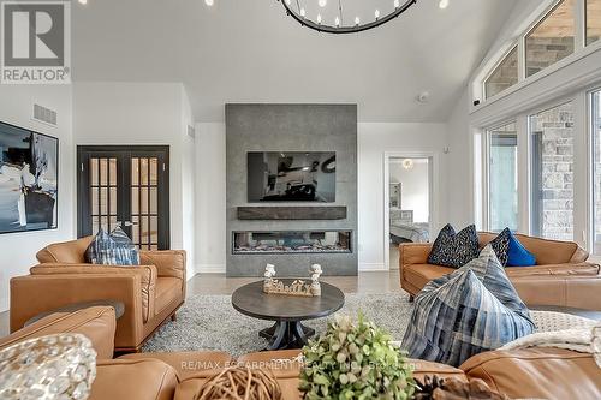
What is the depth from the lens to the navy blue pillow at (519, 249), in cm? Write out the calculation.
Edges: (510, 231), (510, 266)
Physical span parallel to the image plane ≈ 30.6 cm
Span in the image = 266 − 231 = 35 px
Focal length ≈ 320 px
Distance from the camera = focal length × physical span / span in the image = 320 × 30.6 / 35 = 279.8 cm
